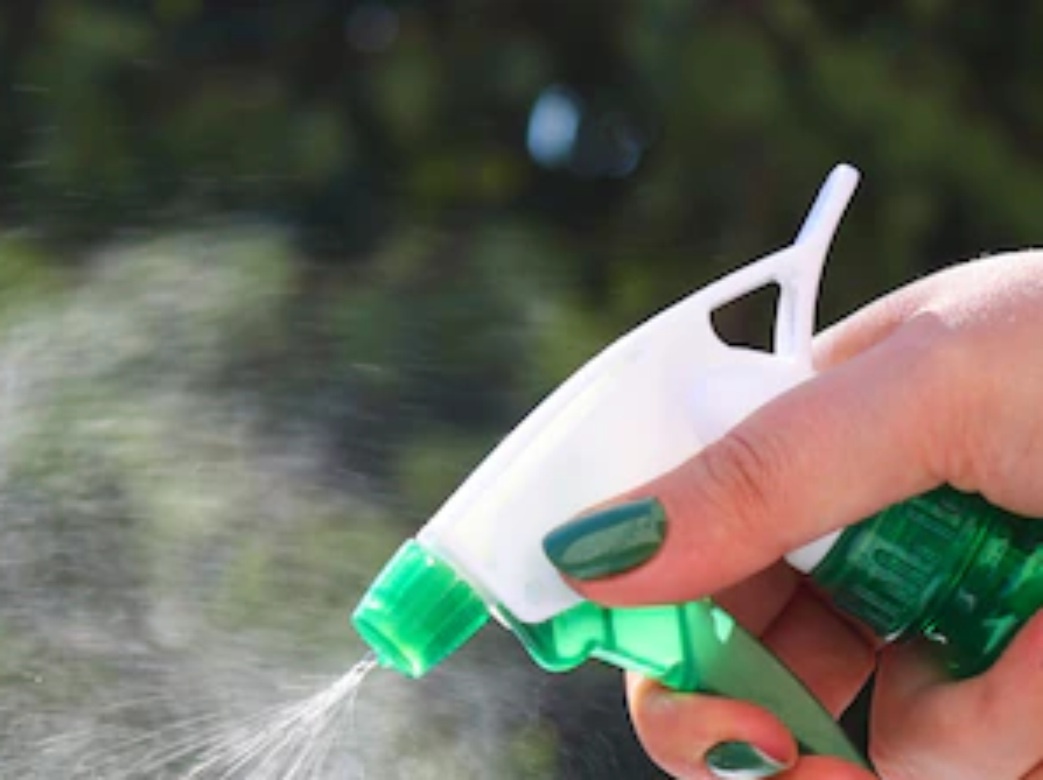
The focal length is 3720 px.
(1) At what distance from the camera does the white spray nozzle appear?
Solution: ~50.6 cm.
